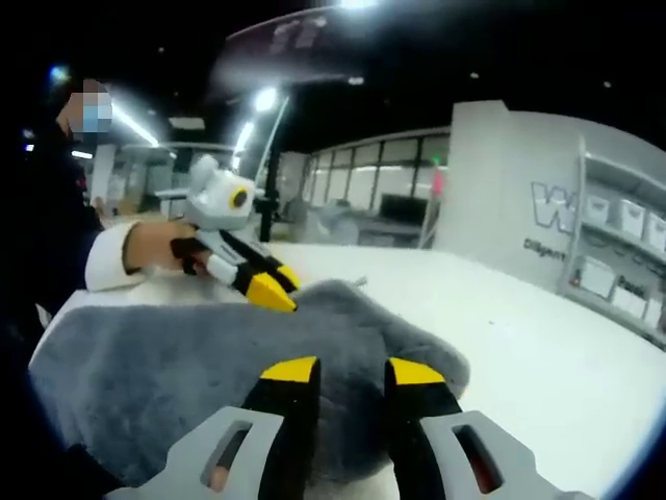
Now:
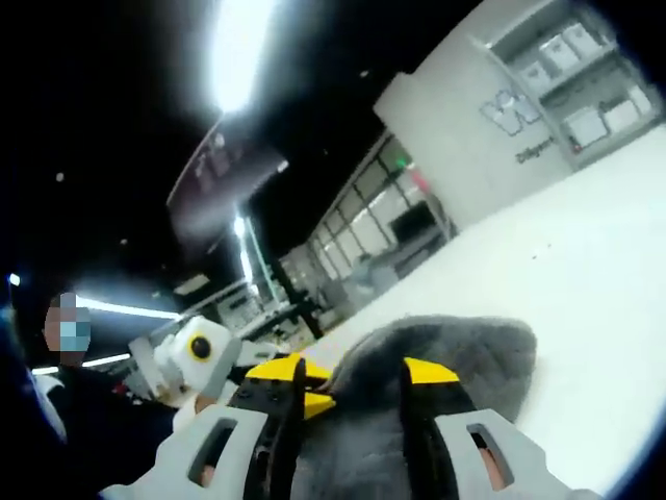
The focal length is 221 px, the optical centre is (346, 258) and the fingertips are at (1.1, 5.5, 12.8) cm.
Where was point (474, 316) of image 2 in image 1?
[425, 329]
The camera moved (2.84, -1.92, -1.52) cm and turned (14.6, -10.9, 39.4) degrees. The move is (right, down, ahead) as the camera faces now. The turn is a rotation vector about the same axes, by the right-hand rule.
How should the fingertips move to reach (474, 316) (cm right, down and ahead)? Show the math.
In image 1: (425, 329)
Lens distortion: too large to triangulate
Depth by eye ≈ 23.3 cm
Right of the camera ≈ 15.6 cm
Down from the camera ≈ 7.0 cm
From the fingertips = (right, down, depth) − fingertips = (15.6, 7.0, 23.3) − (1.1, 5.5, 12.8) = (14.5, 1.5, 10.5) cm
Between the fingers? no
